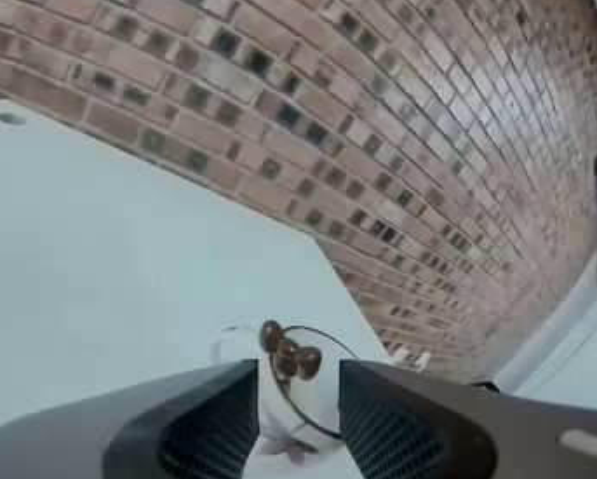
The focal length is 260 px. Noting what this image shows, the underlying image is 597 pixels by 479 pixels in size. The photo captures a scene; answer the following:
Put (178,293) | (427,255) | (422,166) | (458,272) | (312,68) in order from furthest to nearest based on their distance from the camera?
(458,272) > (427,255) > (422,166) > (312,68) > (178,293)

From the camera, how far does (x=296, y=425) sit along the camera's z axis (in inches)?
4.26

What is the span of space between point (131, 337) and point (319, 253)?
0.48m

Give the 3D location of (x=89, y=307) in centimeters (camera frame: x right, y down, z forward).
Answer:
(-18.4, 6.0, 19.0)

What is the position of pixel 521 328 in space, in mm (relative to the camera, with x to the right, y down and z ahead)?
(1937, 770, 1824)

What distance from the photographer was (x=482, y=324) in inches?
55.62

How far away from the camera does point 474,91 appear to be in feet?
2.05

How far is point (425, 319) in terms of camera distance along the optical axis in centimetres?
113.2

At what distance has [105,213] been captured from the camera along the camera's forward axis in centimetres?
29.9

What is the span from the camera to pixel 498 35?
55.0 cm

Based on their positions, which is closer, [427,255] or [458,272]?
[427,255]

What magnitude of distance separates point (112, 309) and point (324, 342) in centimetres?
19.1

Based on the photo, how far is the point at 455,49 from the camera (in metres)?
0.55

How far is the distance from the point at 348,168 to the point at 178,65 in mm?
448

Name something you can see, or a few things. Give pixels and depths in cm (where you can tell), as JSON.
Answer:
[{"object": "cup", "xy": [300, 422], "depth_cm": 10.8}, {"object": "spoon", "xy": [293, 359]}]

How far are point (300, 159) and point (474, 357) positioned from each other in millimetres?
2065

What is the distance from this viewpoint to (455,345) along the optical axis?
1421 millimetres

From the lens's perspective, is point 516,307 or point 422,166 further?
point 516,307
